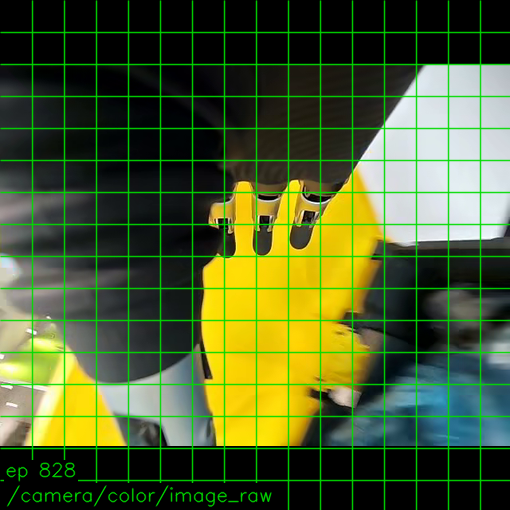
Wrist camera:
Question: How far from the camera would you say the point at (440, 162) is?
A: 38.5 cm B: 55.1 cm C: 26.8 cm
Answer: A

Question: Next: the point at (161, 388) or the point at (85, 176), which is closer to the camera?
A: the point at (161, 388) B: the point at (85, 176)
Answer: B

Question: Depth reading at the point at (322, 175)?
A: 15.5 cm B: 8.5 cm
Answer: B

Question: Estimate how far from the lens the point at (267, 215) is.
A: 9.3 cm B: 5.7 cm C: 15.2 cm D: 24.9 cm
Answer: C

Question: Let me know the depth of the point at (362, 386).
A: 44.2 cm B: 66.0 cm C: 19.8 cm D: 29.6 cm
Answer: D

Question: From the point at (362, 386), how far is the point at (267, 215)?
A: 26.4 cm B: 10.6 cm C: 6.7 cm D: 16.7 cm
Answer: A

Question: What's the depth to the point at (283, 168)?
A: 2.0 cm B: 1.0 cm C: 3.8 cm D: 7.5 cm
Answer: D

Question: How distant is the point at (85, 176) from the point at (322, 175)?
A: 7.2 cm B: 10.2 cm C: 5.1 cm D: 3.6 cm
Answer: A

